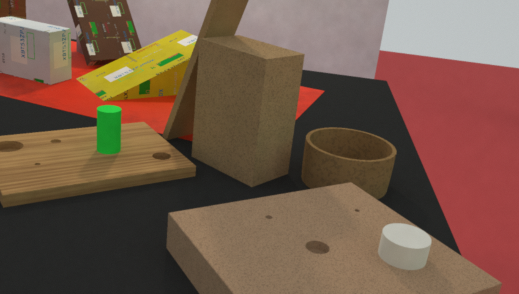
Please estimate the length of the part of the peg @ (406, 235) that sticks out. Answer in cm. 1.7 centimetres
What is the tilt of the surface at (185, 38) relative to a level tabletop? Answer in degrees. 22 degrees
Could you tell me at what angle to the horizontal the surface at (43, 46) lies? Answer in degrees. 90 degrees
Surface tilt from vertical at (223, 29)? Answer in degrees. 22 degrees
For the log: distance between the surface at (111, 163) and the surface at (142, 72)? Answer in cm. 28.7 centimetres
